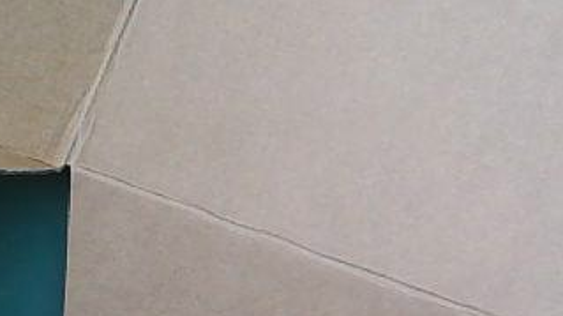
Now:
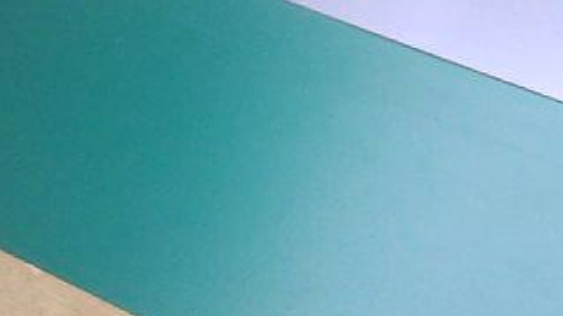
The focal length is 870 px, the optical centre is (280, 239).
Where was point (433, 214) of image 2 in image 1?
out of view
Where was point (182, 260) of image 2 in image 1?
out of view
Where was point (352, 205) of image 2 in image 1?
out of view
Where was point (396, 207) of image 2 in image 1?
out of view
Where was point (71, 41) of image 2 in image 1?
out of view
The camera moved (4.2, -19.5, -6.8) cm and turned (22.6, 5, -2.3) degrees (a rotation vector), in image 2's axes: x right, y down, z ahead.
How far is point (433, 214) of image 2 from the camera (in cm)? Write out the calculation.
Same point in image 1: out of view, so can't triangulate
Estimated depth ≈ 54.3 cm
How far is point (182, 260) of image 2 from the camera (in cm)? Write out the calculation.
Same point in image 1: out of view, so can't triangulate
Estimated depth ≈ 51.4 cm
